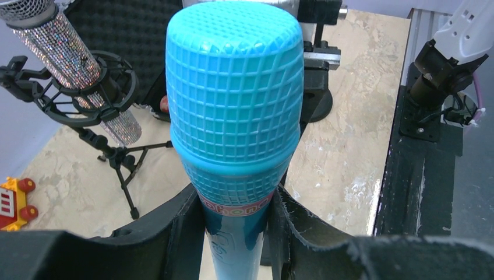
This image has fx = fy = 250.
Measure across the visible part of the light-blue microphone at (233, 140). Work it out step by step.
Real span ≈ 4.2 cm
Edge pixels: (172, 140), (298, 140)
Span in pixels = 298 - 172 = 126 px
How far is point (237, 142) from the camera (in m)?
0.07
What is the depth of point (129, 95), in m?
0.26
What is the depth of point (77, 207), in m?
0.49
